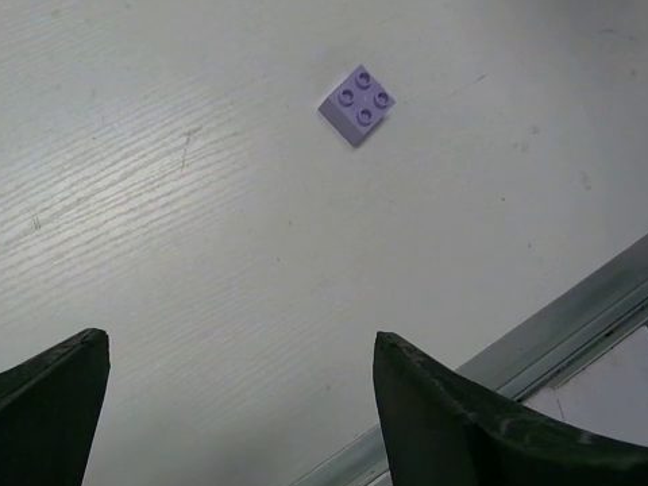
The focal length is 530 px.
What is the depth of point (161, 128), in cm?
30.9
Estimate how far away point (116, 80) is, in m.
0.305
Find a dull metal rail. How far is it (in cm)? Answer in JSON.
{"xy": [551, 339], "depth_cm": 35.8}
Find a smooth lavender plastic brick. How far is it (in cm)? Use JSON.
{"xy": [358, 104], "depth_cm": 31.7}
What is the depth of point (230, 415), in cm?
30.6
